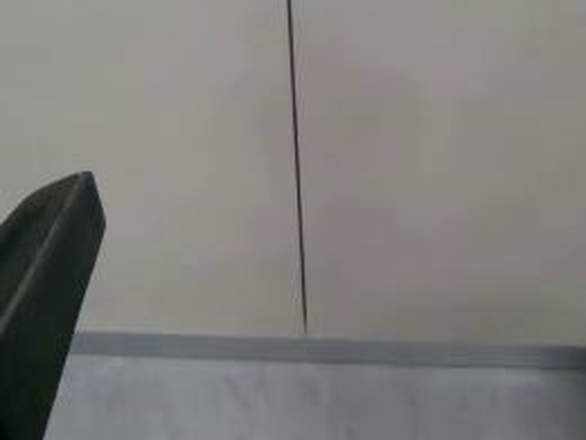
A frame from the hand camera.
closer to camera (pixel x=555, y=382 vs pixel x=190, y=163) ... Pixel x=190, y=163.
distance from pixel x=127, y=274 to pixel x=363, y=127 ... 304 mm.
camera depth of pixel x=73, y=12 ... 557 mm.
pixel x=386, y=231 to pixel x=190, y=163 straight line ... 194 mm.
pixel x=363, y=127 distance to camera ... 614 mm.
